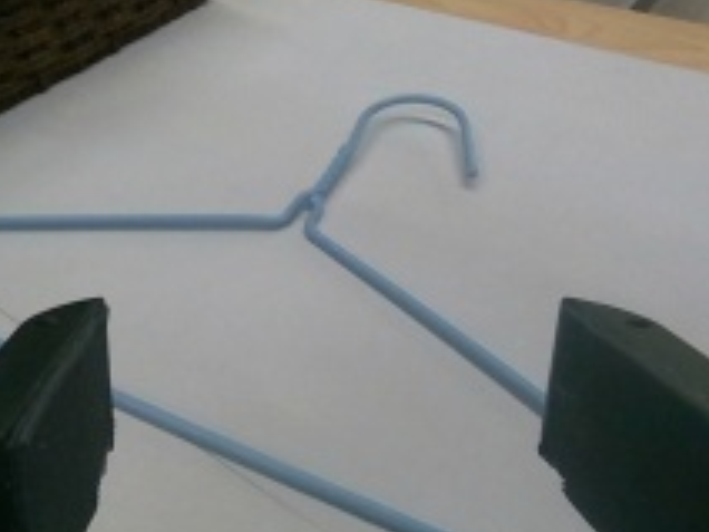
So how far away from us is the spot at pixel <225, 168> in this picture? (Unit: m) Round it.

0.32 m, roughly.

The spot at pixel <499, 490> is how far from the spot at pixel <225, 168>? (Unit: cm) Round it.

Estimated: 19 cm.

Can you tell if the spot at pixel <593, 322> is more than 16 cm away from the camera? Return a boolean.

False

